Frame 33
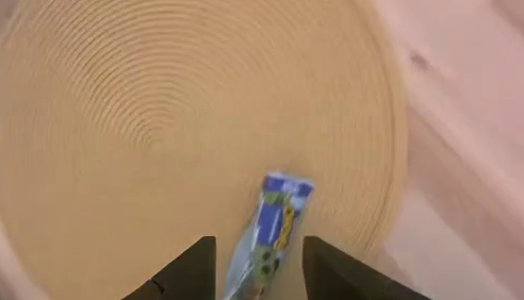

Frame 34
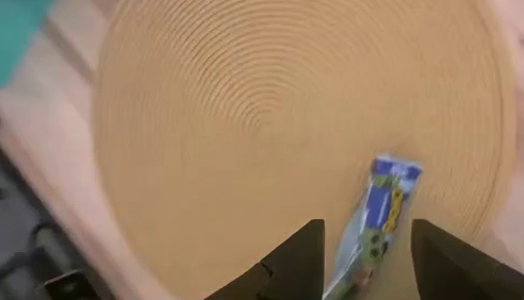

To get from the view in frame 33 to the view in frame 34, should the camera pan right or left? left
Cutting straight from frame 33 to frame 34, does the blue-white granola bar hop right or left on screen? right
